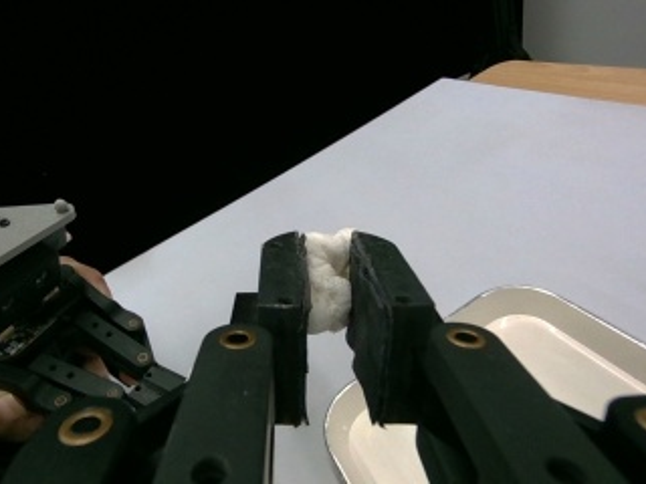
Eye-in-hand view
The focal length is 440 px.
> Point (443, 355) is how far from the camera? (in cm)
The depth is 6.7 cm.
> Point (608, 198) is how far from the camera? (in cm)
The depth is 32.2 cm.
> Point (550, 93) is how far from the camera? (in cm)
The depth is 46.5 cm.
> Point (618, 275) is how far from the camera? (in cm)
The depth is 26.9 cm.
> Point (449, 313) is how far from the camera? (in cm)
The depth is 28.9 cm.
